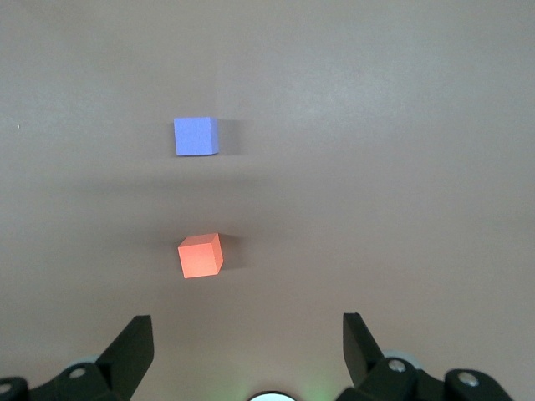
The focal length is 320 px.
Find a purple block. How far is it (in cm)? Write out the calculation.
Pixel: (196, 136)
Endpoints: (174, 137), (219, 135)
Size in pixels = sqrt((219 - 174)^2 + (137 - 135)^2) = 45 px
Real size: about 7.7 cm
Distance from the camera = focal length * real size / size in pixels = 320 * 7.7 / 45 = 54.8 cm
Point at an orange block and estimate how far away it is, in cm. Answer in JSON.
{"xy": [201, 255], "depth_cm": 57.1}
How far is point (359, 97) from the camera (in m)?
0.560
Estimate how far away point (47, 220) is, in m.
0.626
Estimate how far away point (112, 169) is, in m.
0.601
